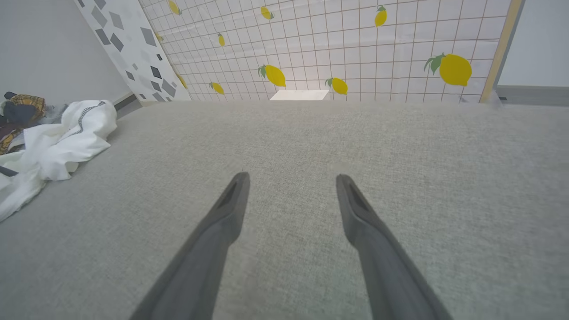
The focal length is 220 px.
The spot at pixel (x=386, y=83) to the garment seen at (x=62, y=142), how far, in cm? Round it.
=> 80 centimeters.
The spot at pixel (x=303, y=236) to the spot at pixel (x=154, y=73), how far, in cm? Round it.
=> 139 centimeters.
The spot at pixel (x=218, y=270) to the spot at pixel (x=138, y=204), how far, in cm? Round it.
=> 17 centimeters.
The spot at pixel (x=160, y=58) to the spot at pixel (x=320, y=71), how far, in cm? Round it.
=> 84 centimeters.
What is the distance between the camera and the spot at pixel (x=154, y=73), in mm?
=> 1193 millimeters.
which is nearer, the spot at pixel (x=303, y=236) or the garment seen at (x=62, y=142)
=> The spot at pixel (x=303, y=236).
